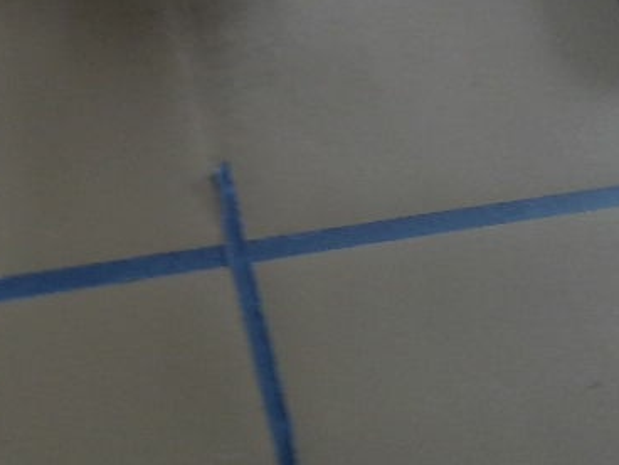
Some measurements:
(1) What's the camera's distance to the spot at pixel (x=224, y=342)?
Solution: 33.7 centimeters
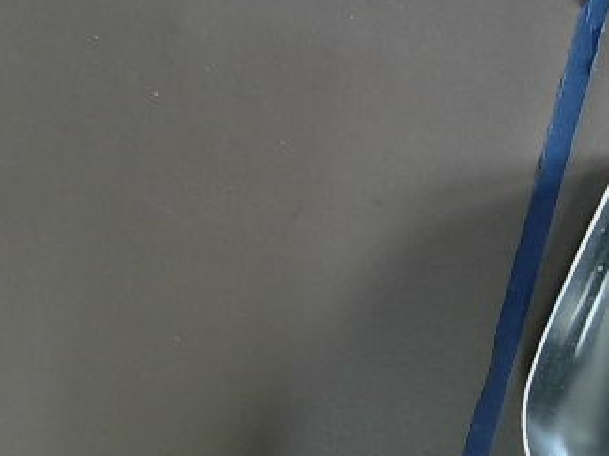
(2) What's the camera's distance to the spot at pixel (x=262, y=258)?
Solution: 34.4 centimeters
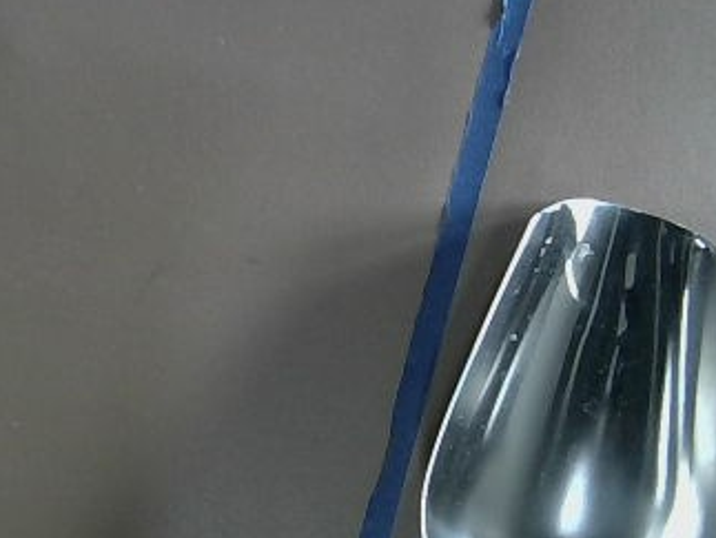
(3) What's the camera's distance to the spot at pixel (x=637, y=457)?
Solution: 31.5 centimeters
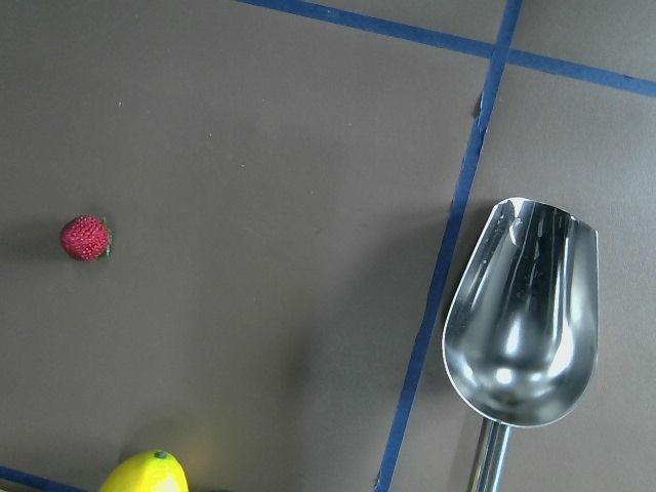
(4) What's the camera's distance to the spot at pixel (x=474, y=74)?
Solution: 32.7 centimeters
